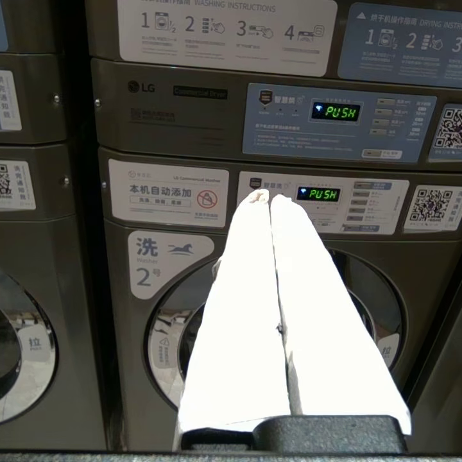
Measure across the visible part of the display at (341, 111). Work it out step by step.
Physical size ≈ 6.7 cm
Edges: (313, 110), (359, 113)
Apparent size = √((359 - 313)² + (113 - 110)²) = 46 px
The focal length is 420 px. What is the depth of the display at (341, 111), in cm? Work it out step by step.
Depth = focal length × physical size / apparent size = 420 × 6.7 / 46 = 61.2 cm
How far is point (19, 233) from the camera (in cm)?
70.5
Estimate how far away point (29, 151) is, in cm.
63.1
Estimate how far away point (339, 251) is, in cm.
72.7
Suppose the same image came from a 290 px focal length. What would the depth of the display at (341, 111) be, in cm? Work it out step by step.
Depth = focal length × physical size / apparent size = 290 × 6.7 / 46 = 42.2 cm
